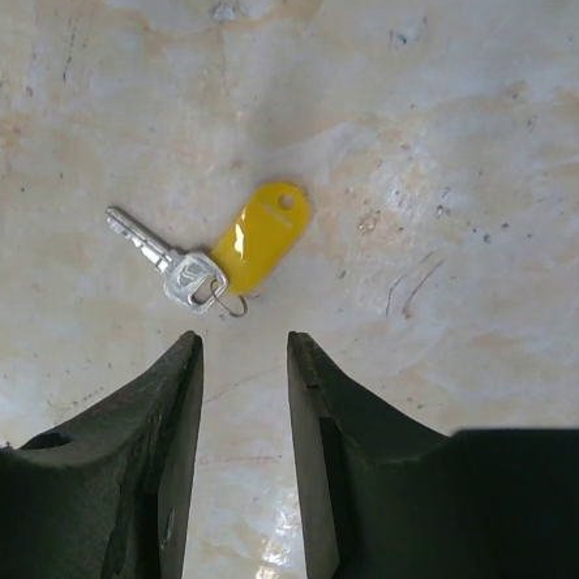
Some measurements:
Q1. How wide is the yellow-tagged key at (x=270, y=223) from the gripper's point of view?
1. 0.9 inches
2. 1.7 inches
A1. 1. 0.9 inches

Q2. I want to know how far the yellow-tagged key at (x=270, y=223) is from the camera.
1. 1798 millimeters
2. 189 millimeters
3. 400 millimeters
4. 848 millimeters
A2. 2. 189 millimeters

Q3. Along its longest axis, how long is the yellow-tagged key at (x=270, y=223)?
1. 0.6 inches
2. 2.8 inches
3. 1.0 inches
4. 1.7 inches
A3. 4. 1.7 inches

